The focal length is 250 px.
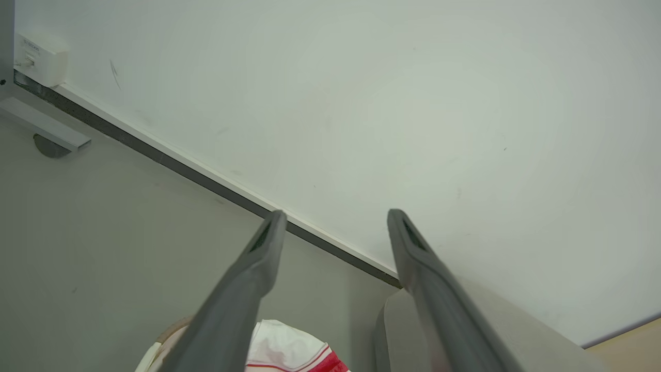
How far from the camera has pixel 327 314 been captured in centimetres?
71.3

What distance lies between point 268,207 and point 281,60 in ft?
1.323

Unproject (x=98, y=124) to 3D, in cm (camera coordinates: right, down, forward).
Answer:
(-59.6, -18.4, 62.2)

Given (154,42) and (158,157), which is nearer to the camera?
(154,42)

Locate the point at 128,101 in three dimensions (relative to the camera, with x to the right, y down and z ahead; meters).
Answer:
(-0.497, -0.234, 0.600)

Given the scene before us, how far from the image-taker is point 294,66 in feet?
1.817

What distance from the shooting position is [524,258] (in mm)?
889

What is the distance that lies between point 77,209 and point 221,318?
25.71 inches

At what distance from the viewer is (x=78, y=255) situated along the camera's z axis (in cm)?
44.5

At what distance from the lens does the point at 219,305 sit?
0.212 feet

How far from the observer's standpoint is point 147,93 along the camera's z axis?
0.590 m

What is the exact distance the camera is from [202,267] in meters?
0.582

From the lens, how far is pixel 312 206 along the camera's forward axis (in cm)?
77.6

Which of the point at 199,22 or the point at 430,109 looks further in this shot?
the point at 430,109

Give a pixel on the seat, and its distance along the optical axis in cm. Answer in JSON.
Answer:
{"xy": [397, 330], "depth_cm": 62.2}

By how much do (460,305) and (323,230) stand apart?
77.2 cm

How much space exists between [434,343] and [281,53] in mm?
603

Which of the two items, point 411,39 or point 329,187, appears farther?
point 329,187
